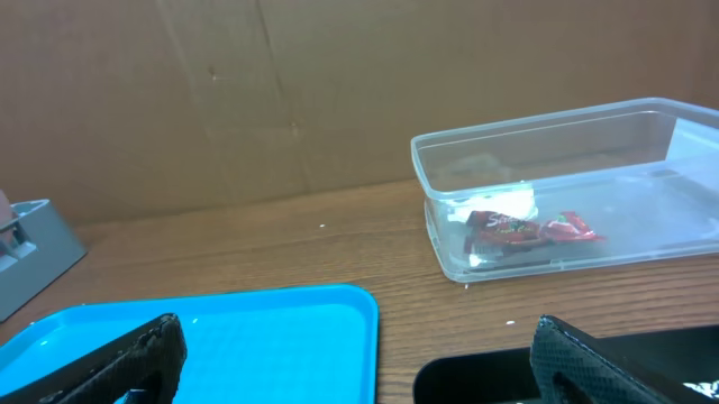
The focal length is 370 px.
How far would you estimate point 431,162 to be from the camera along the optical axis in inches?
19.47

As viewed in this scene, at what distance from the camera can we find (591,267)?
1.179 feet

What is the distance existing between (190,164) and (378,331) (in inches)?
19.25

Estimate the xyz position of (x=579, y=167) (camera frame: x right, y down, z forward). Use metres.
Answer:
(0.303, -0.045, 0.492)

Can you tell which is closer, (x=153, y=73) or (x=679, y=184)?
(x=679, y=184)

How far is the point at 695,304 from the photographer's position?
0.986 ft

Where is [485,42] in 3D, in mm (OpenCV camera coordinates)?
(188, -230, 526)

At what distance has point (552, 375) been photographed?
0.279 ft

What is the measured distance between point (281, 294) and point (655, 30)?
2.026ft

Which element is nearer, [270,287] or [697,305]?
[697,305]

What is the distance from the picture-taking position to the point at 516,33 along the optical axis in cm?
51.9

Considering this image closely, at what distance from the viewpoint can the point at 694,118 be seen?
1.298ft

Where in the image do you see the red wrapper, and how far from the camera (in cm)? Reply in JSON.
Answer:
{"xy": [522, 228], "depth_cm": 34.2}

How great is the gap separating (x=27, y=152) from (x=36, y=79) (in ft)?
0.494

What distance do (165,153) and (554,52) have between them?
651mm

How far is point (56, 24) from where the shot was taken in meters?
0.551

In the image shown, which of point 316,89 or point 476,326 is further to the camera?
point 316,89

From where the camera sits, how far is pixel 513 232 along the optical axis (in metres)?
0.343
